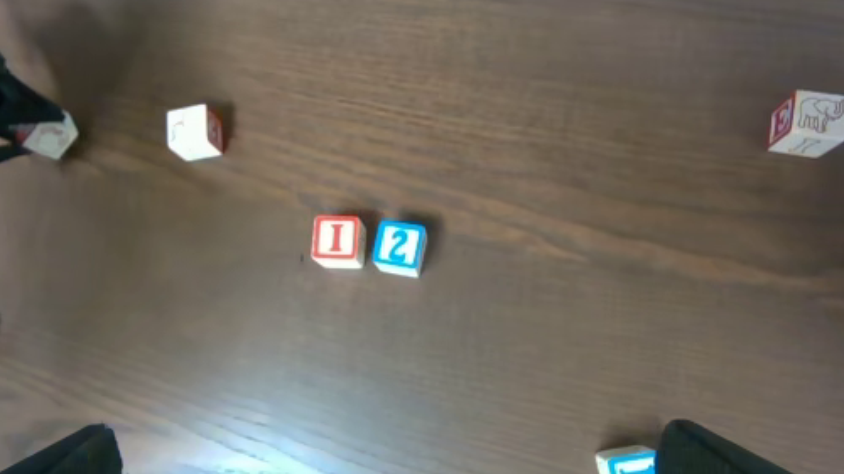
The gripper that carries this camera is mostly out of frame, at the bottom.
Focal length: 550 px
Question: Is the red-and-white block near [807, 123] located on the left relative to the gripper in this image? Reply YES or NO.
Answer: NO

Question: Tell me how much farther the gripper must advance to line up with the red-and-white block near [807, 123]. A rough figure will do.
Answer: 27 centimetres

